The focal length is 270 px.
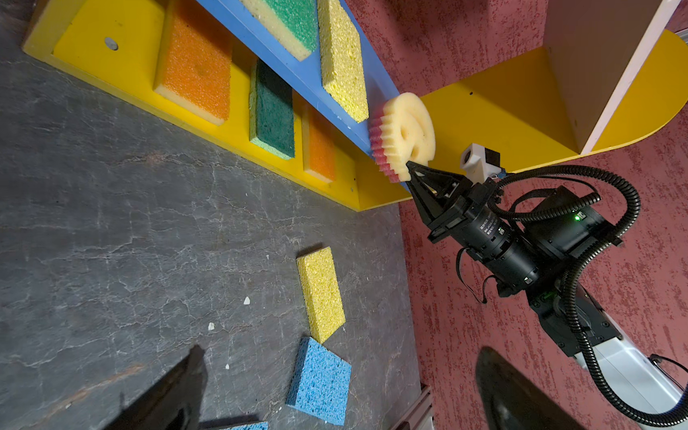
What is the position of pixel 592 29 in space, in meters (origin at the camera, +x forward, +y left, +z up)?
(0.294, -0.271, 0.189)

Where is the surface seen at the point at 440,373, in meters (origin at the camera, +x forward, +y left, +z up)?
(0.789, -0.274, -0.421)

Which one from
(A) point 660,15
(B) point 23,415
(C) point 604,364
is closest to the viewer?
(B) point 23,415

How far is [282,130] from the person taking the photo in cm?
38.1

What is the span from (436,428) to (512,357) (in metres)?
0.281

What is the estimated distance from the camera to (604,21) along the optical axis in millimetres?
266

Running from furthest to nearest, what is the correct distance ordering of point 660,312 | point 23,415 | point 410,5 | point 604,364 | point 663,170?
point 663,170
point 660,312
point 410,5
point 604,364
point 23,415

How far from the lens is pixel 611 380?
308mm

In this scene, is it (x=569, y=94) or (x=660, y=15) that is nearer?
(x=660, y=15)

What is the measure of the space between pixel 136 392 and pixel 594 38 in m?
0.538

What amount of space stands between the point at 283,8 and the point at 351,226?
41.7 cm

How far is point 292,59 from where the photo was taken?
22.7 centimetres

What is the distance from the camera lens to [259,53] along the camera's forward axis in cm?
20.6

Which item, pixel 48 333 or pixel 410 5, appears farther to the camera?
pixel 410 5

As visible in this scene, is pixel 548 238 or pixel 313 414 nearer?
pixel 548 238

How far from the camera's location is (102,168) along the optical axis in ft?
0.716

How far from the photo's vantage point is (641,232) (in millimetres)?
635

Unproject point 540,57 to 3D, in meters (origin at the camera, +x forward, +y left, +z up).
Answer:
(0.469, -0.341, 0.256)

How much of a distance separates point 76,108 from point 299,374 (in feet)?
1.119

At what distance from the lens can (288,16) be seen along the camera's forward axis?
0.200 meters

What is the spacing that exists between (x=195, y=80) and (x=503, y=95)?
0.495 metres

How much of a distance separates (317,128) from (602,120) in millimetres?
386

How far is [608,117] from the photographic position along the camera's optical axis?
1.075 feet
